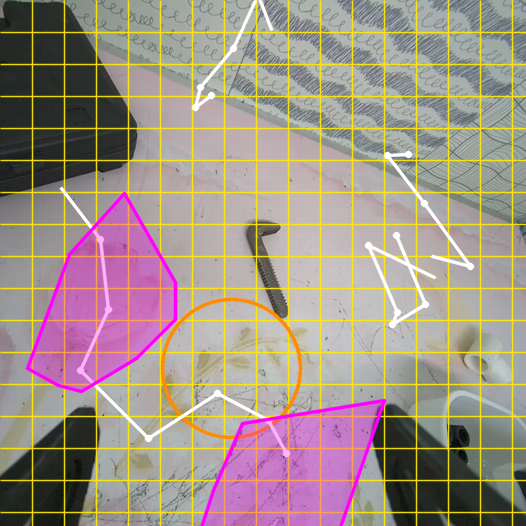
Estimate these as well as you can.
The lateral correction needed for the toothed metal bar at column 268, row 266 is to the right.
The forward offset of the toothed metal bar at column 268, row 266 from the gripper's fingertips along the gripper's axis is 308 mm.
